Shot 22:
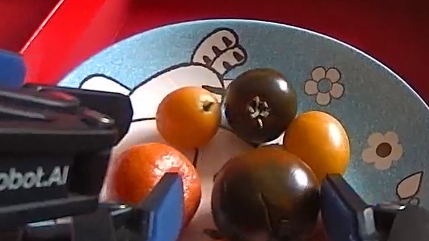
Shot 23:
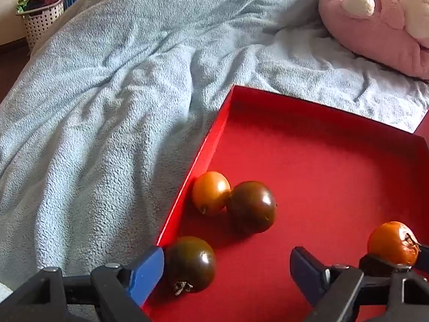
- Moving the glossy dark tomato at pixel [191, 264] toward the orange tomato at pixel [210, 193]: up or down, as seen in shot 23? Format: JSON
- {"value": "up"}
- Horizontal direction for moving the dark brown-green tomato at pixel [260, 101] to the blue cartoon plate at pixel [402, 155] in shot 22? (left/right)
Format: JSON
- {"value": "right"}
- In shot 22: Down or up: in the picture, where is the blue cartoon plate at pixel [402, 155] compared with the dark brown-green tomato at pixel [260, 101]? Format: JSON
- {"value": "down"}
